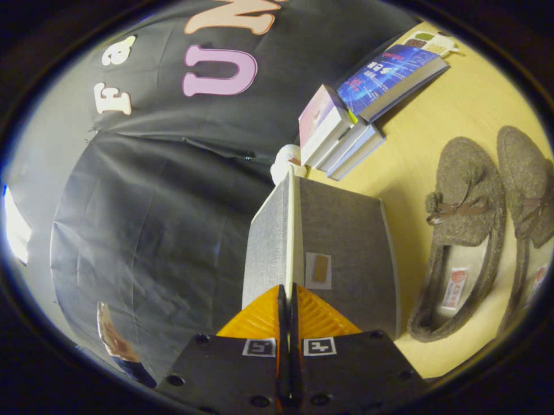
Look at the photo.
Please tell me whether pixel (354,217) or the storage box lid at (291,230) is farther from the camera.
pixel (354,217)
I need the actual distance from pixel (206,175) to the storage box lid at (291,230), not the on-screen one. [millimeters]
838 millimeters
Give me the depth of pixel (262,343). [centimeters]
6.0 centimeters
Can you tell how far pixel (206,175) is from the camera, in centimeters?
89.1 centimeters
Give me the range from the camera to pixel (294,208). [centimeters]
18.1 centimeters
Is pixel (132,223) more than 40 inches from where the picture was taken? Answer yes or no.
no
